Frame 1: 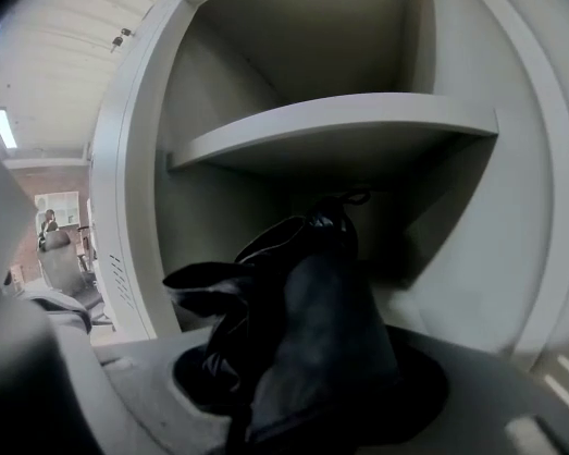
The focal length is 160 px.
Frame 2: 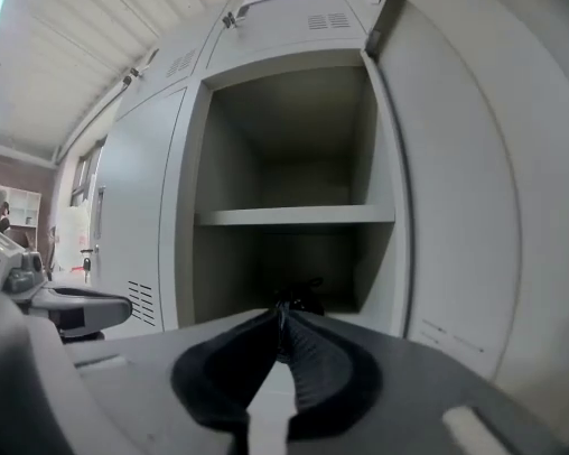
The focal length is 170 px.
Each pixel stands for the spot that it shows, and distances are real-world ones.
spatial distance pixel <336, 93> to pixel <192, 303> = 41 cm
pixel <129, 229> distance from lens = 21 cm
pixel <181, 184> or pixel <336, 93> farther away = pixel <336, 93>
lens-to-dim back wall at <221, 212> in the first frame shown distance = 22 cm
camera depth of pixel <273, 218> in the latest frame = 22 cm
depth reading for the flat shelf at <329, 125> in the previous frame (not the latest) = 9 cm
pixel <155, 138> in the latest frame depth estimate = 21 cm
